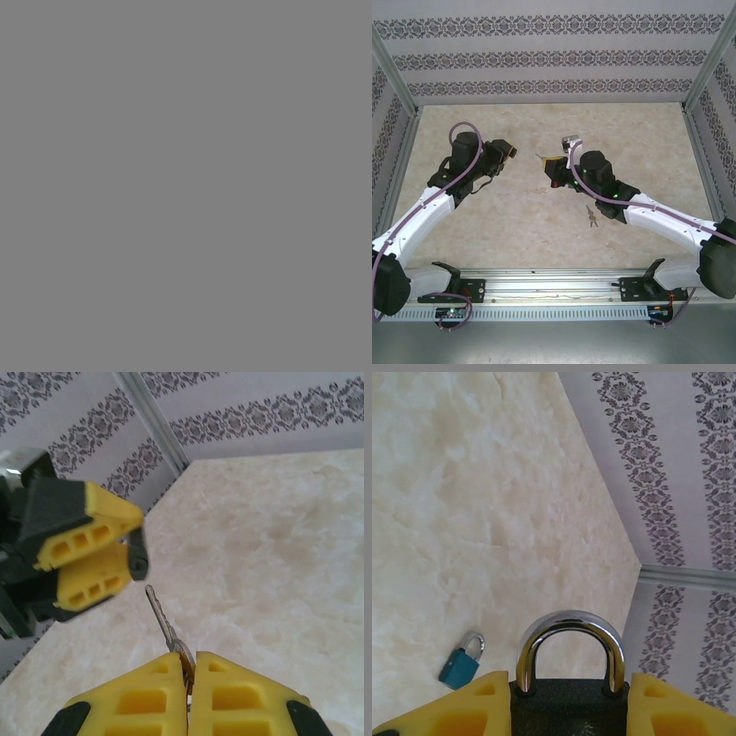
How far apart, point to point, are the chrome shackle located at (571, 621) and the spot at (422, 489)?
[1] 27cm [2] 16cm [3] 9cm
[1]
If you stretched a string from the dark padlock located at (569, 729) straight to the spot at (682, 714), how long would it be, in centimeters? No need to be exact.
3cm
dist the spot at (424, 530) to the small teal padlock located at (461, 664)?
[1] 31cm [2] 3cm [3] 14cm [4] 6cm
[3]
Can you measure the spot at (732, 538) to the spot at (399, 686)?
[1] 66cm [2] 34cm
[1]
